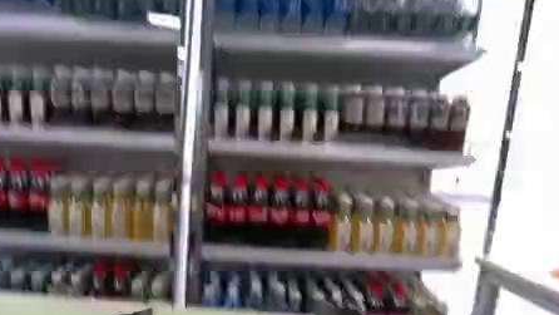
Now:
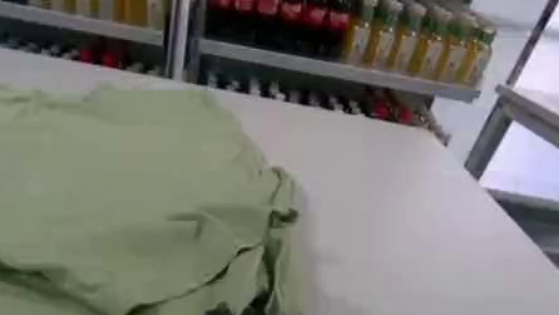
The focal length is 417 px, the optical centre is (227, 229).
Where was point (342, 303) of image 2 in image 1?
out of view
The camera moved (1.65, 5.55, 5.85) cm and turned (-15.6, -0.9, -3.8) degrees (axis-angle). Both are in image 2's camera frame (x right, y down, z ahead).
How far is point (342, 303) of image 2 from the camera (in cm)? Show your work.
Match in image 1: out of view, so can't triangulate
Depth by eye ≈ 29.0 cm
